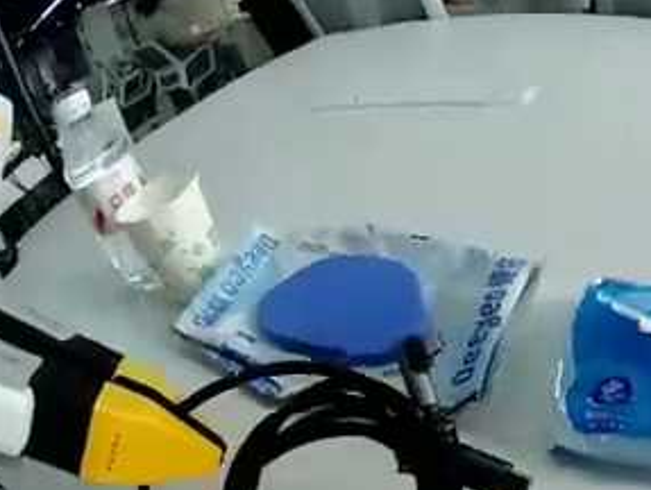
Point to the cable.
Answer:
(316, 418)

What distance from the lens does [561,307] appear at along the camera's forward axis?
25.4cm

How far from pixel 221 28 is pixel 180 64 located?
1.616ft

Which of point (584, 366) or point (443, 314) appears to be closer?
point (584, 366)

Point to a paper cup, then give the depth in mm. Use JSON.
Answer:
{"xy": [180, 234], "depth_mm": 340}

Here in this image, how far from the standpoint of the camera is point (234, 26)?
4.005 m

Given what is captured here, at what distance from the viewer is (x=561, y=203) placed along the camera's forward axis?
0.337m

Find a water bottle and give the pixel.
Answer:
(100, 159)

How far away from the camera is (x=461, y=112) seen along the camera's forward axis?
536 mm

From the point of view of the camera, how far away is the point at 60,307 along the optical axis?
477 mm

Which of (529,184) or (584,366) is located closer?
(584,366)

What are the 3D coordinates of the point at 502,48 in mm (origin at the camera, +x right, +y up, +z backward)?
(289, 353, -748)

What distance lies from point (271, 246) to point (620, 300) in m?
0.263

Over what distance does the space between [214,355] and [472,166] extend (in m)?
0.277

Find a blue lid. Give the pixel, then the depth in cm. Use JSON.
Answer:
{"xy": [350, 305], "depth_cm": 29.2}

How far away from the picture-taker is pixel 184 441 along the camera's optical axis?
14.3cm

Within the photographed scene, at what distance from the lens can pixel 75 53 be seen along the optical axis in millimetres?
4237

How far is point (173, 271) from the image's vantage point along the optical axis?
352 millimetres

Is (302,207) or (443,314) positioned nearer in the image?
(443,314)

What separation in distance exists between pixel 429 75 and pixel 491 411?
593 millimetres

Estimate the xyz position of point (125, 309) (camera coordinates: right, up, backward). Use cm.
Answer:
(-18.7, -5.3, -41.5)
